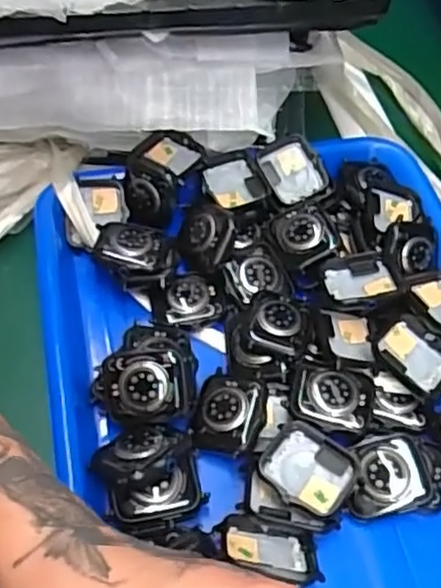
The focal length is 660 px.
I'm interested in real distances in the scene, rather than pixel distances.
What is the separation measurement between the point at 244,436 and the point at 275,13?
0.23 metres

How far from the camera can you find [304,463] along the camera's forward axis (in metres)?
0.33

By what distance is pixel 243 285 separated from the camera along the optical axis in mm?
389

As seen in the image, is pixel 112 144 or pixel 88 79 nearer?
pixel 88 79

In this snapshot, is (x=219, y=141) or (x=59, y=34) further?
(x=219, y=141)

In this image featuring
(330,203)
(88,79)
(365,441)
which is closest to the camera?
(365,441)

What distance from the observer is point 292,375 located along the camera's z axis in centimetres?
35.6

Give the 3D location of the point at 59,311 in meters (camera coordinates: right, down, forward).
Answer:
(-0.097, 0.010, 0.395)

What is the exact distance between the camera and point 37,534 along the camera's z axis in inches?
8.32

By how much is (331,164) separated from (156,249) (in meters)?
0.14

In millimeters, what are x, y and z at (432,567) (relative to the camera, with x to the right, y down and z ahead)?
(99, 128, 314)

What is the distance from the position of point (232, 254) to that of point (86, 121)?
11.9 cm

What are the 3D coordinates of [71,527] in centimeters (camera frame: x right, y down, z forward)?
(-4.9, 7.7, 21.5)

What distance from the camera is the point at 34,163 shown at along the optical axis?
1.416 feet

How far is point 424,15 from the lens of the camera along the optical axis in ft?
3.08

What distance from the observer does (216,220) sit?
1.294 feet

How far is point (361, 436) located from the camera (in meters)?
0.34

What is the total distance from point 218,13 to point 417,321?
200 mm

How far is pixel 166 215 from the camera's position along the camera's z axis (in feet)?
1.36

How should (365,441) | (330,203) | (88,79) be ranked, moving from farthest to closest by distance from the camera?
1. (330,203)
2. (88,79)
3. (365,441)

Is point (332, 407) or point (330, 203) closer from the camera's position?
point (332, 407)

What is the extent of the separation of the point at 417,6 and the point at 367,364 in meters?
0.73

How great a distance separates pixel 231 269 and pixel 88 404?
0.373ft
